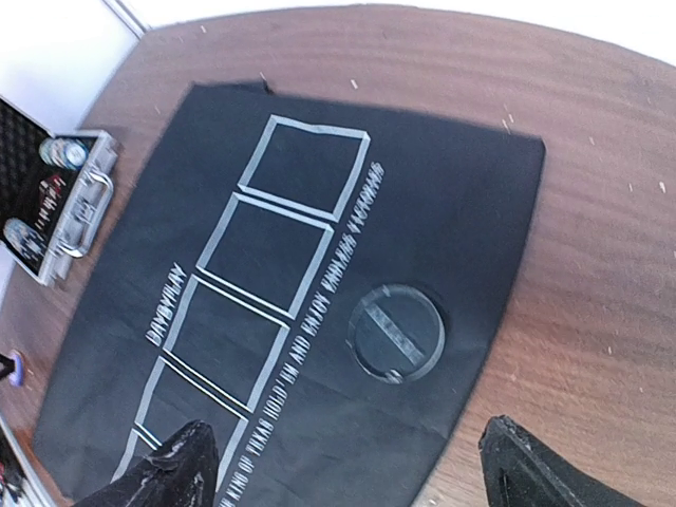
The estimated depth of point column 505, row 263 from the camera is 21 centimeters.
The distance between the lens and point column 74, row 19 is 42 centimeters.
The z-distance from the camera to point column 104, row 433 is 26 centimeters.
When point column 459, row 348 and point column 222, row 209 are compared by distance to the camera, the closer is point column 459, row 348.
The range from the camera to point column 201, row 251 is 29 centimeters.
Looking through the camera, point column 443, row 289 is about 22 centimeters away.
